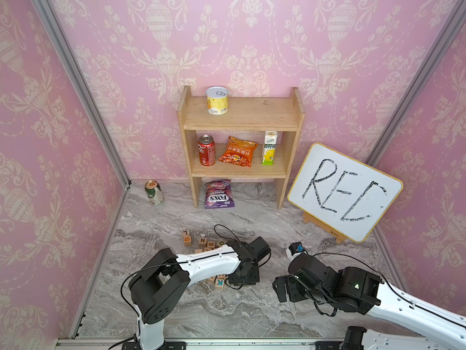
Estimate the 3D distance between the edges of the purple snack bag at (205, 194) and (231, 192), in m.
0.123
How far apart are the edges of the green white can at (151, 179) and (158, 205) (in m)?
0.121
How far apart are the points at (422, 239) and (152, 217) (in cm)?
106.3
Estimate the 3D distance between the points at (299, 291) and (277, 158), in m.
0.557
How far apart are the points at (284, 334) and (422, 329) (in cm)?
43.8
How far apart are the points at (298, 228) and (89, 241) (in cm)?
86.2
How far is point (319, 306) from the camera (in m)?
0.850
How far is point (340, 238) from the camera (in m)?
0.978
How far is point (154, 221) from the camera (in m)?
1.080
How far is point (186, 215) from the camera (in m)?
1.104
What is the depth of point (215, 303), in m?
0.855
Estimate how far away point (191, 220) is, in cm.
108.0
